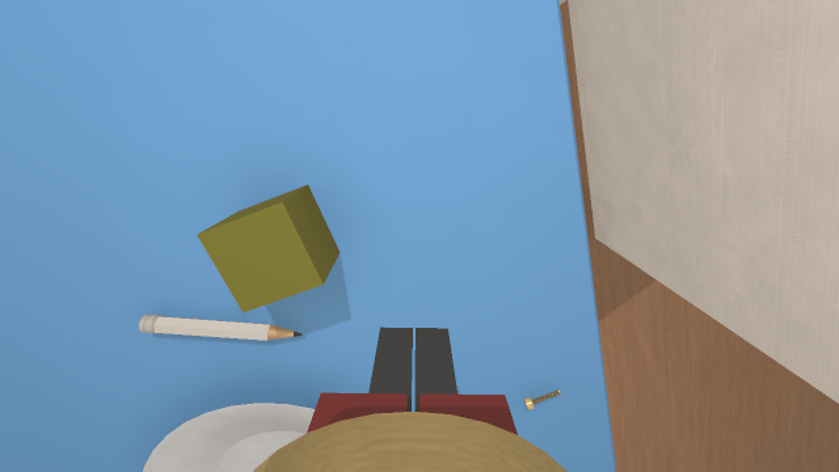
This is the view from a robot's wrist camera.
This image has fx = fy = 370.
my fingertips and the pencil located at [213, 328]: how far apart in centimetres?
I estimate 15.2 cm.
my fingertips and the bolt located at [531, 403]: how far apart in centimetres?
I estimate 15.7 cm.
my fingertips and the block located at [272, 249]: how far apart in centimetres?
I estimate 8.2 cm.
my fingertips and the spot at [84, 230]: how far apart in centimetres?
I estimate 20.7 cm.
my fingertips and the spot at [33, 331]: how far apart in centimetres?
I estimate 25.7 cm.
